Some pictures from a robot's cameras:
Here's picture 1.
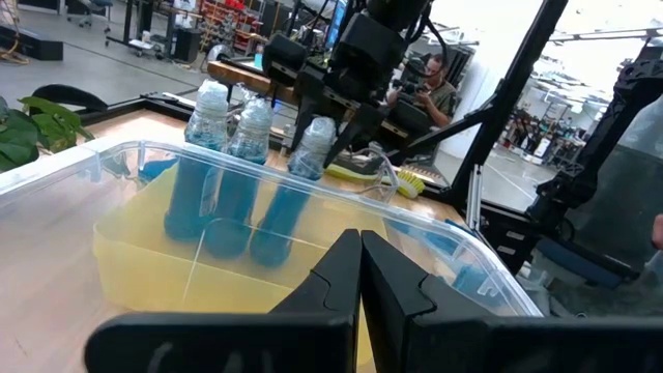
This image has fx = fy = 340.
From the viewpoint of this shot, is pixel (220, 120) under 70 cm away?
Yes.

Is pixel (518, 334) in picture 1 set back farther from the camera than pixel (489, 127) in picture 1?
No.

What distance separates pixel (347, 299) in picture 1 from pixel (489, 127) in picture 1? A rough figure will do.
About 80 cm.

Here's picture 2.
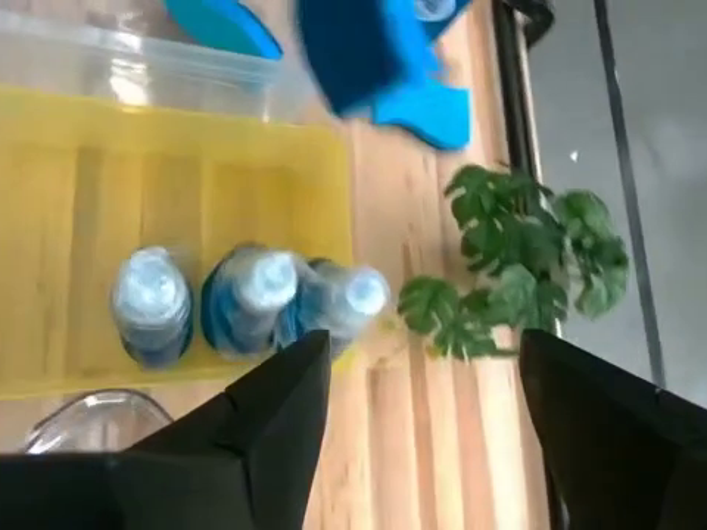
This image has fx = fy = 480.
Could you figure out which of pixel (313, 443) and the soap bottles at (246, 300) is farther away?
The soap bottles at (246, 300).

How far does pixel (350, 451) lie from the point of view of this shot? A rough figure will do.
About 40 cm.

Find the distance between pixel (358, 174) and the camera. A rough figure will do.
About 45 cm.

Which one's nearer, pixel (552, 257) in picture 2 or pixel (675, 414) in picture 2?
Pixel (675, 414) in picture 2.

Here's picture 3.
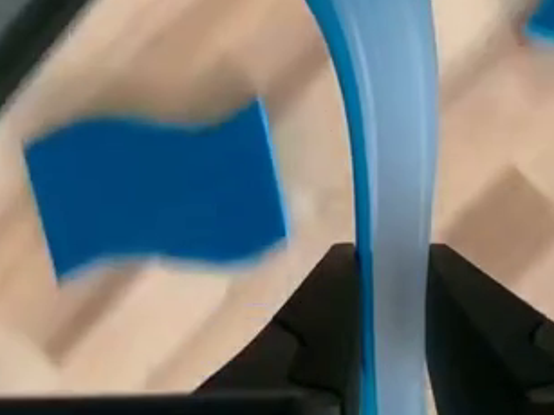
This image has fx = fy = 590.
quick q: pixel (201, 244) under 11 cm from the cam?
No.

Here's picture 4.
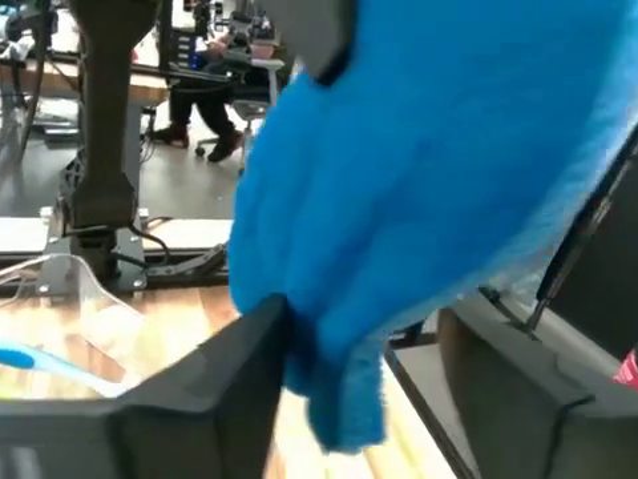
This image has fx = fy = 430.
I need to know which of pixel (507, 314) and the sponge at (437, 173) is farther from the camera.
Pixel (507, 314).

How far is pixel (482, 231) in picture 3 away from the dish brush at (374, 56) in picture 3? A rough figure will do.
About 19 cm.

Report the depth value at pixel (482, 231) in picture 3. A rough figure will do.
About 26 cm.

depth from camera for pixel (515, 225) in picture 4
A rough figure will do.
About 6 cm.

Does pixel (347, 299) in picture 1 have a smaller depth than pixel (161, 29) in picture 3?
Yes.

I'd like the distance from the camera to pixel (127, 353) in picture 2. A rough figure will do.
About 32 cm.

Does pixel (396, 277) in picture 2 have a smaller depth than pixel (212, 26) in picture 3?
No.

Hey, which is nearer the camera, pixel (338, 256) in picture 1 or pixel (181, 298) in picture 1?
Pixel (338, 256) in picture 1.

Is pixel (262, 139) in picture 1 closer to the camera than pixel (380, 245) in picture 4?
No.

